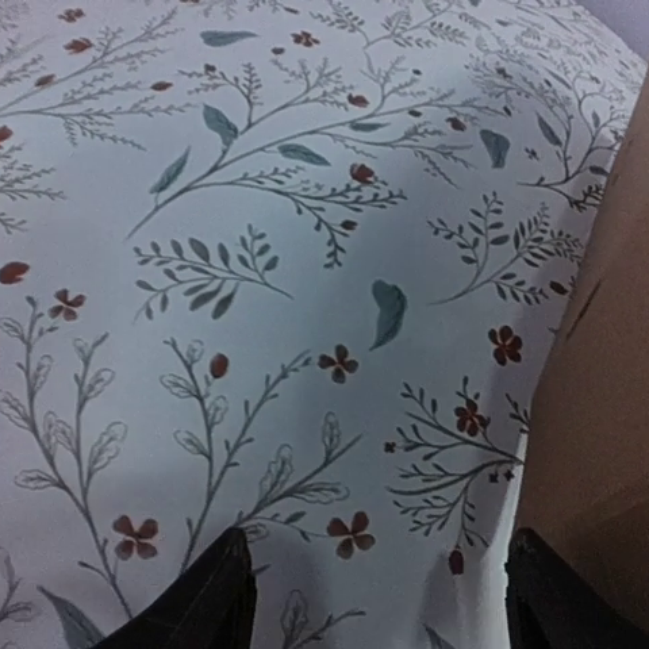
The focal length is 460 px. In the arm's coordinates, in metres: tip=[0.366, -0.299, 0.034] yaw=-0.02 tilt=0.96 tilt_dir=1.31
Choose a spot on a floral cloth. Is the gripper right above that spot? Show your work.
Floral cloth: at (267, 237)
Where the gripper would land: (340, 552)
Offset right in the picture ≈ -0.032 m
Offset up in the picture ≈ 0.104 m
Picture right, in the arm's axes = (cos(yaw), sin(yaw)) = (cos(-0.02), sin(-0.02)) = (1.000, -0.020)
Picture up, in the arm's axes = (-sin(yaw), cos(yaw)) = (0.020, 1.000)
Move = offset right × picture right + offset up × picture up = -0.032 × (1.000, -0.020) + 0.104 × (0.020, 1.000) = (-0.030, 0.105) m
Target = tip + move = (0.366, -0.299) + (-0.030, 0.105) = (0.336, -0.194) m
Length of the move = √((-0.030)² + 0.105²) = 0.109 m
Lined up (within 0.02 m)? 0.109 ≥ 0.02, so no
